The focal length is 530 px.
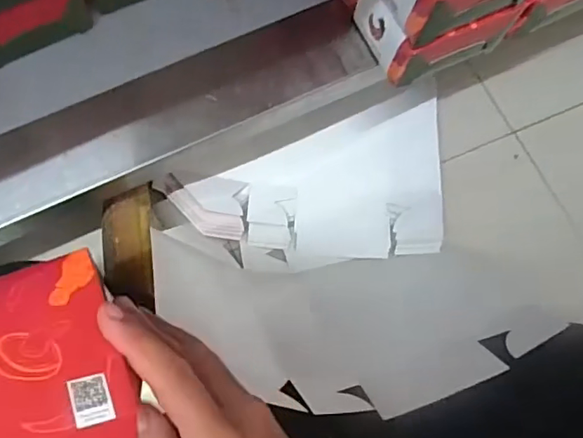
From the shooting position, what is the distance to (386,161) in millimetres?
666

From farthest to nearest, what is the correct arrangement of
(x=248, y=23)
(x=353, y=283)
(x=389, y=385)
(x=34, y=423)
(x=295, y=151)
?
(x=295, y=151) → (x=353, y=283) → (x=248, y=23) → (x=389, y=385) → (x=34, y=423)

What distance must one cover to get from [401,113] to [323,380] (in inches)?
14.16

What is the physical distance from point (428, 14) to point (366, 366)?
0.296 metres

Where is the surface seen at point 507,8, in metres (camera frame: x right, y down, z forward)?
(0.179, -0.178, 0.473)

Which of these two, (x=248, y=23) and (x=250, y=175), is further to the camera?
(x=250, y=175)

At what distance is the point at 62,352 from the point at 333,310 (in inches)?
13.48

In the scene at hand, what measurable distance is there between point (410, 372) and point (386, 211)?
0.227 metres

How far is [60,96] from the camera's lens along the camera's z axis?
501 millimetres

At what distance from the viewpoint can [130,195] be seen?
0.556 m

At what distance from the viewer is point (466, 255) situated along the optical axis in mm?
653

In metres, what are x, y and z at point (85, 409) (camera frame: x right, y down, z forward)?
(-0.098, 0.090, 0.244)

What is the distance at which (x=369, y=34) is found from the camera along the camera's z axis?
50.7cm

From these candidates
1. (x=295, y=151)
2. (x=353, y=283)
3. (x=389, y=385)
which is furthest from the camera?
(x=295, y=151)

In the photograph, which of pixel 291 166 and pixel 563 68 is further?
pixel 563 68

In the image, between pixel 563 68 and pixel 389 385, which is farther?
pixel 563 68

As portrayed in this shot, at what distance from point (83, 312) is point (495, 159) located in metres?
0.623

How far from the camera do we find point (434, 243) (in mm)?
638

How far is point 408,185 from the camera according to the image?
65.4 cm

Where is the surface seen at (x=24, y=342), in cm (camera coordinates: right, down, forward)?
(-13.7, 6.3, 26.0)

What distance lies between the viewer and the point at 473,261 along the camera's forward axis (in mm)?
651

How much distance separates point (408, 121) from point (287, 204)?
179mm

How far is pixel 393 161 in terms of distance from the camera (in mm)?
666
